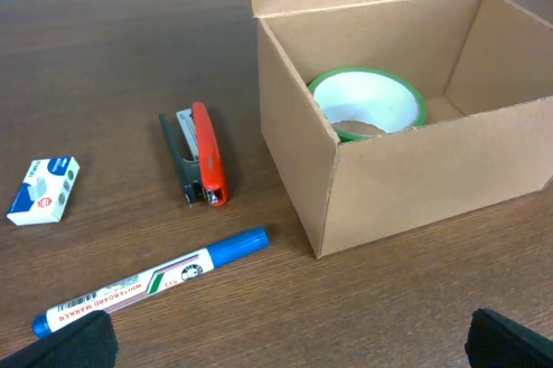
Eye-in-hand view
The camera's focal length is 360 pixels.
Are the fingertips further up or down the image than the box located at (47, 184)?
down

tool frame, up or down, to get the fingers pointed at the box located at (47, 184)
down

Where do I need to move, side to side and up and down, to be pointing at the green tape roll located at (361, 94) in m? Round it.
right 0.05 and up 0.02

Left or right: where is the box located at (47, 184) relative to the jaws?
left

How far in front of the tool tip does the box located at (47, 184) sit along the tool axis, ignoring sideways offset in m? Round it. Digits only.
0.16

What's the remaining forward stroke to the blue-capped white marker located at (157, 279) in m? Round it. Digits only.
0.10

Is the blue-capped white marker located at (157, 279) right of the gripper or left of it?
left

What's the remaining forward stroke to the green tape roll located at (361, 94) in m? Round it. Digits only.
0.22

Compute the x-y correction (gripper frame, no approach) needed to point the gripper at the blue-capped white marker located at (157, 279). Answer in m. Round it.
left 0.08 and down 0.06

